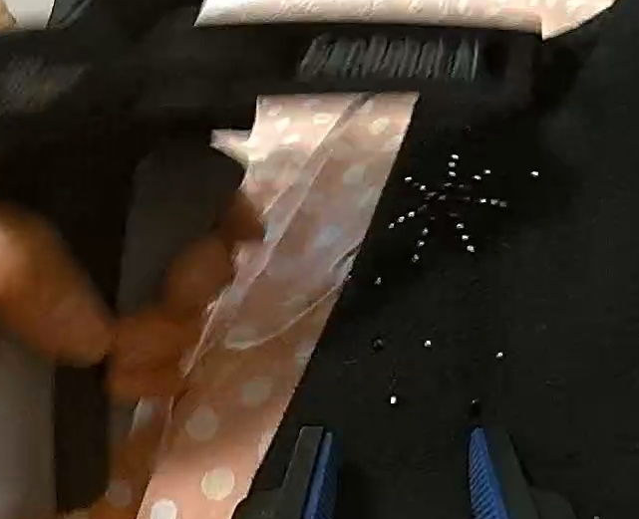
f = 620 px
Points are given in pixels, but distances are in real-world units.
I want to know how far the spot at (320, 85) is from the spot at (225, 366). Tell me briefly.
Around 0.078 m.
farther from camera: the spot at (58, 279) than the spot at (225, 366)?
No
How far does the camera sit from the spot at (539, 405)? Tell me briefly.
Estimated at 0.119 m.
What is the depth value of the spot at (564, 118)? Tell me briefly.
Depth: 0.152 m.
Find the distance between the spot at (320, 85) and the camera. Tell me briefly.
Depth: 0.122 m.
